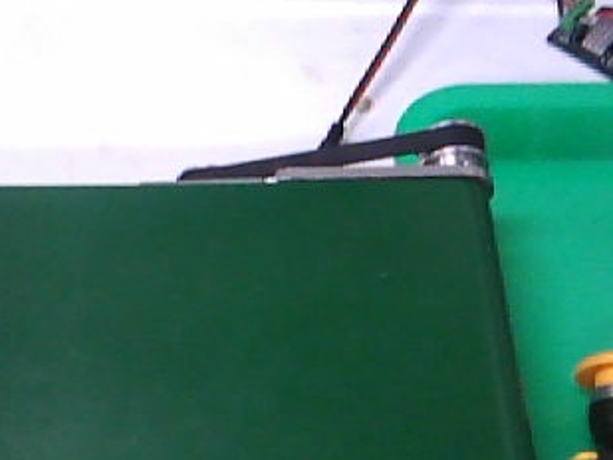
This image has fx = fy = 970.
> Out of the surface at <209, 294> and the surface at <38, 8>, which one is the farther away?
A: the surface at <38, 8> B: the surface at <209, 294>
A
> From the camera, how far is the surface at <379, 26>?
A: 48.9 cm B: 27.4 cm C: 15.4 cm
A
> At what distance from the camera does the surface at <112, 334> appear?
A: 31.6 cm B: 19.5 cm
A
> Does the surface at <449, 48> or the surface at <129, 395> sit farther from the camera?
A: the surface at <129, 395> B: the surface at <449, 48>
B
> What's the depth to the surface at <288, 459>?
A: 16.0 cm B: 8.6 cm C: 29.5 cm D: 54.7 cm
C
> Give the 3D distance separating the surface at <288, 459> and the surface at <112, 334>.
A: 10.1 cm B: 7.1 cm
B
